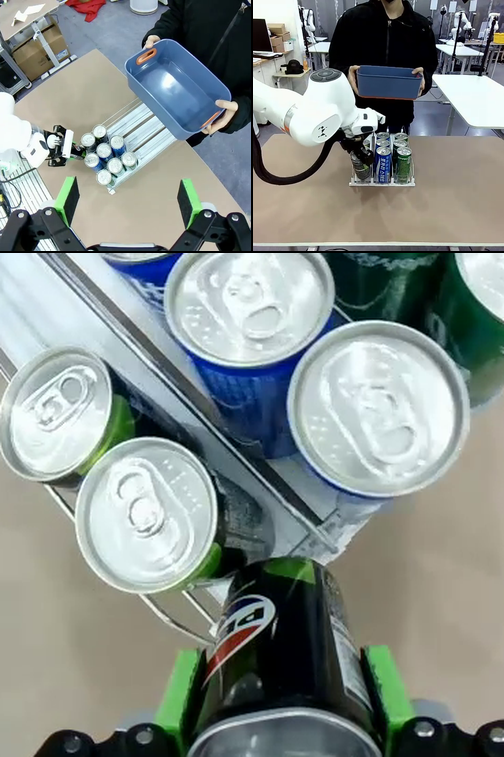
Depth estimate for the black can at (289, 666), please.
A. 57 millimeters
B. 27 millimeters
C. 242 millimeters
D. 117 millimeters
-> D
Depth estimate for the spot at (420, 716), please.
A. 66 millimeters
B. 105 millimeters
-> B
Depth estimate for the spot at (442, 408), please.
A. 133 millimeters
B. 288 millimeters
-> A
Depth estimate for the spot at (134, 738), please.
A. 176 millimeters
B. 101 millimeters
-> B
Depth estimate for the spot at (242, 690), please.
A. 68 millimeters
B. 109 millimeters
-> B
